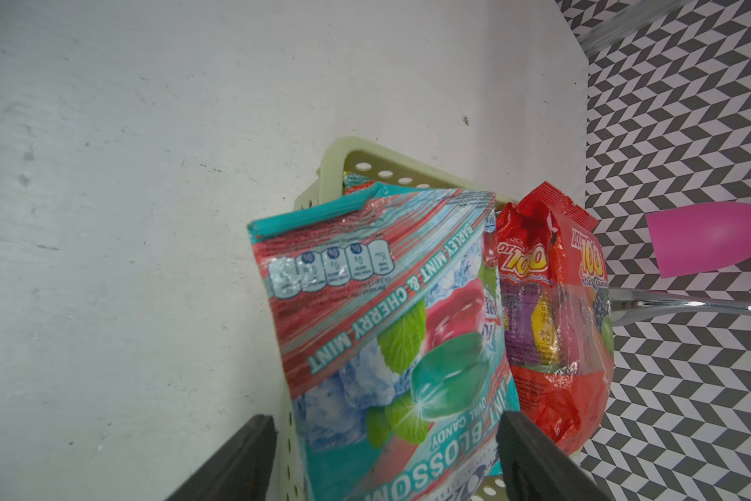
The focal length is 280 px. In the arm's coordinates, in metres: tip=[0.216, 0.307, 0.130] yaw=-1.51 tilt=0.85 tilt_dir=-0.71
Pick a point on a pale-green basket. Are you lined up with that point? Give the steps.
Pale-green basket: at (339, 155)
Spot straight below the gripper: (370, 420)
Offset right in the image ≈ 0.003 m
Offset up in the image ≈ 0.099 m
Image right, in the arm's axes = (cos(yaw), sin(yaw)) = (cos(-1.51), sin(-1.51)) = (0.061, -0.998)
Image up, in the arm's axes = (-sin(yaw), cos(yaw)) = (0.998, 0.061)
Move = offset right · image right + offset up · image up = 0.003 · (0.061, -0.998) + 0.099 · (0.998, 0.061) = (0.099, 0.003) m
New position = tip + move = (0.216, 0.307) + (0.099, 0.003) = (0.315, 0.310) m
Distance to move = √(0.099² + 0.003²) = 0.099 m
Lined up (within 0.02 m)? 0.099 ≥ 0.02, so no
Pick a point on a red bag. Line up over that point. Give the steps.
Red bag: at (557, 304)
Spot straight below the gripper: (370, 420)
Offset right in the image ≈ 0.136 m
Offset up in the image ≈ 0.036 m
Image right, in the arm's axes = (cos(yaw), sin(yaw)) = (cos(-1.51), sin(-1.51)) = (0.061, -0.998)
Image up, in the arm's axes = (-sin(yaw), cos(yaw)) = (0.998, 0.061)
Move = offset right · image right + offset up · image up = 0.136 · (0.061, -0.998) + 0.036 · (0.998, 0.061) = (0.044, -0.134) m
New position = tip + move = (0.216, 0.307) + (0.044, -0.134) = (0.260, 0.173) m
Distance to move = √(0.044² + (-0.134)²) = 0.141 m
Lined up before moving (within 0.02 m)? 0.141 ≥ 0.02, so no
